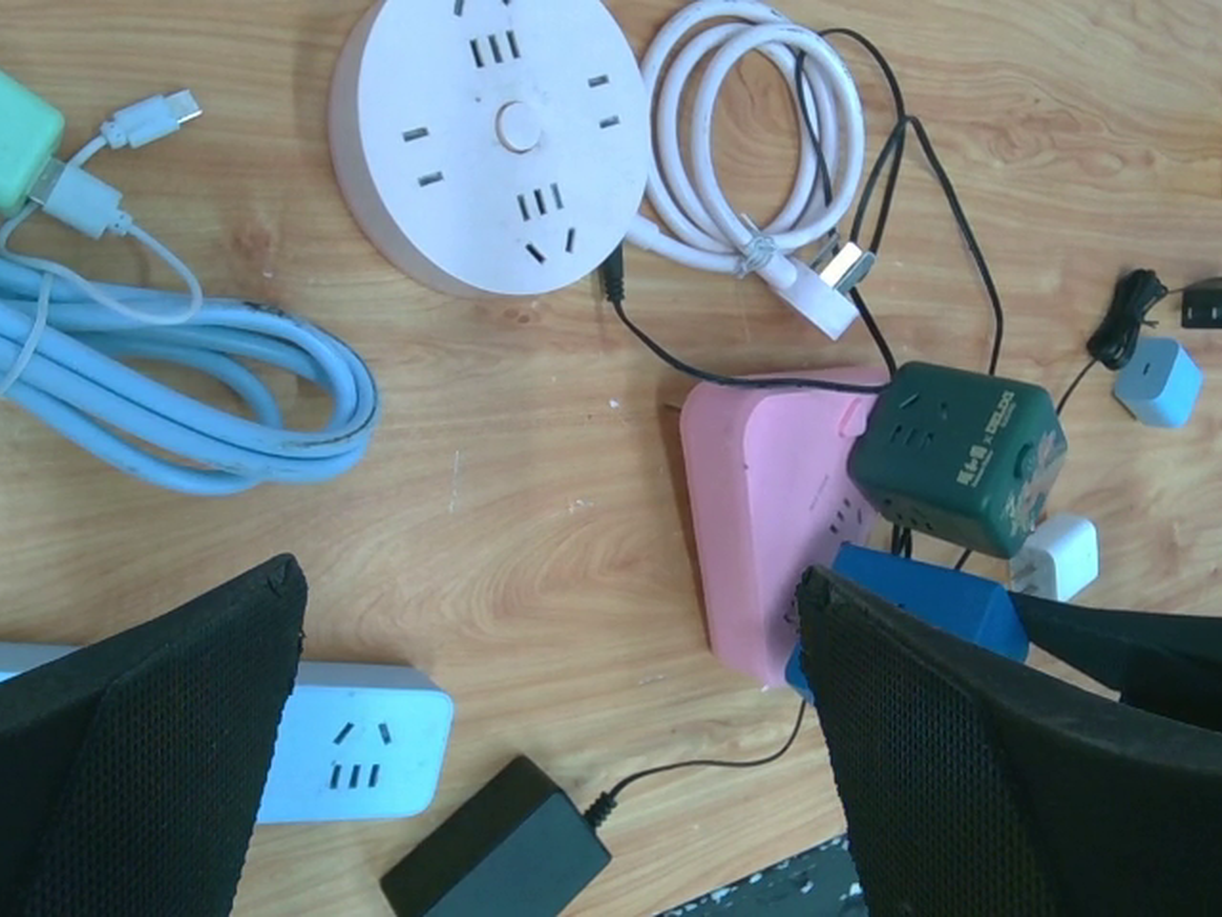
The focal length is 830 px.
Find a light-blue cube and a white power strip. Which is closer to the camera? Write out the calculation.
Light-blue cube: at (1161, 377), depth ≈ 48.8 cm
White power strip: at (363, 734), depth ≈ 25.7 cm
Comparison: 25.7 < 48.8
Closer to the camera: white power strip
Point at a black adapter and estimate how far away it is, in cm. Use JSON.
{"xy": [514, 854], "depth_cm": 29.1}
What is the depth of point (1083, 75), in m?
0.44
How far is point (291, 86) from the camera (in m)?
0.24
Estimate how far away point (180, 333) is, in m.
0.22
